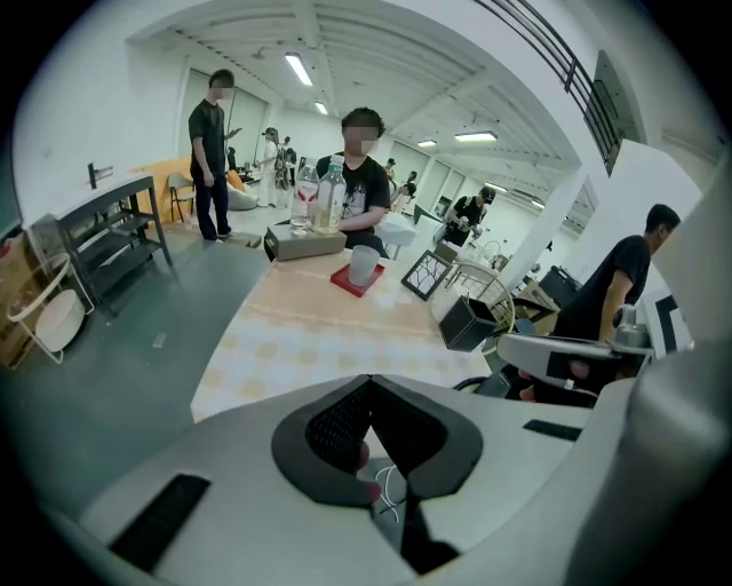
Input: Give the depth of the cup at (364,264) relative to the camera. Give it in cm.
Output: 44.9 centimeters
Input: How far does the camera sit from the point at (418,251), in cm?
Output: 363.4 centimeters
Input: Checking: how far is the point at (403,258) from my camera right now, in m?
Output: 3.084 meters
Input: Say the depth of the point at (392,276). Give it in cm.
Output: 59.9 centimeters
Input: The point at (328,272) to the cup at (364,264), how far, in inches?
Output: 4.7 inches
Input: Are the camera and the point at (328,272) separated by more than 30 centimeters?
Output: yes
